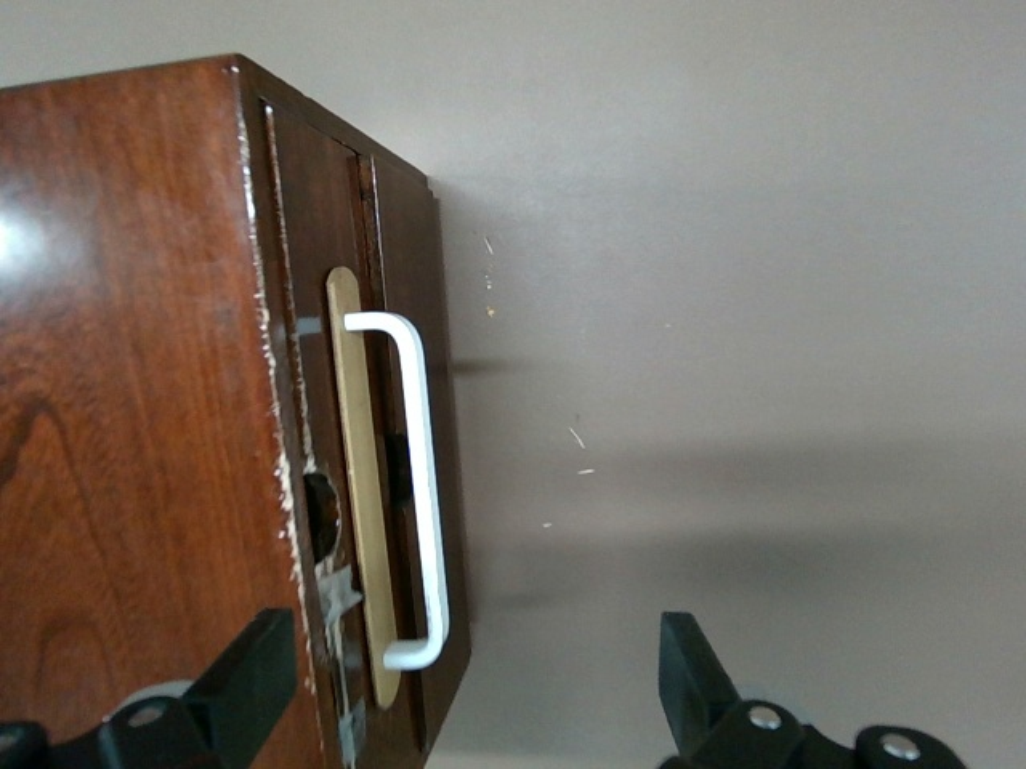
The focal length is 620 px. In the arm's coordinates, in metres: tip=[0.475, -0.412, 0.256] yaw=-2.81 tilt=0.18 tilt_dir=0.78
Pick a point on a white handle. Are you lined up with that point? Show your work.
White handle: at (404, 656)
Going straight down, the gripper lands at: (566, 419)
Gap right in the image ≈ -0.059 m
Gap up in the image ≈ -0.075 m
Image right, in the arm's axes = (cos(yaw), sin(yaw)) = (cos(-2.81), sin(-2.81)) = (-0.946, -0.326)
Image up, in the arm's axes = (-sin(yaw), cos(yaw)) = (0.326, -0.946)
Move = gap right * image right + gap up * image up = -0.059 * (-0.946, -0.326) + (-0.075) * (0.326, -0.946) = (0.031, 0.090) m
New position = tip + move = (0.475, -0.412) + (0.031, 0.090) = (0.506, -0.322) m
Length of the move = sqrt(0.031^2 + 0.090^2) = 0.095 m
Lined up (within 0.02 m)? 0.095 >= 0.02, so no
